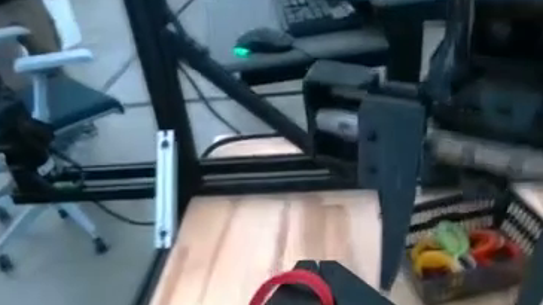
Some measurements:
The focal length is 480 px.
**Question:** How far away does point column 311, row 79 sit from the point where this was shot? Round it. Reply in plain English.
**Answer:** Point column 311, row 79 has a depth from the camera of 9 in.

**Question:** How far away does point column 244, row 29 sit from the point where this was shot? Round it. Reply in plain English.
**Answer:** Point column 244, row 29 has a depth from the camera of 45 in.

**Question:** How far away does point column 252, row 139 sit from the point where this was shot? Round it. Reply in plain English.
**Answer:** Point column 252, row 139 has a depth from the camera of 32 in.

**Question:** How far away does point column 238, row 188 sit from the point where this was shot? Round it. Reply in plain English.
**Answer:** Point column 238, row 188 has a depth from the camera of 27 in.

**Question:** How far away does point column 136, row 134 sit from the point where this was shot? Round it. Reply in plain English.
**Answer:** Point column 136, row 134 has a depth from the camera of 104 in.

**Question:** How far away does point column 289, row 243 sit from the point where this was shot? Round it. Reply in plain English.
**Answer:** Point column 289, row 243 has a depth from the camera of 23 in.

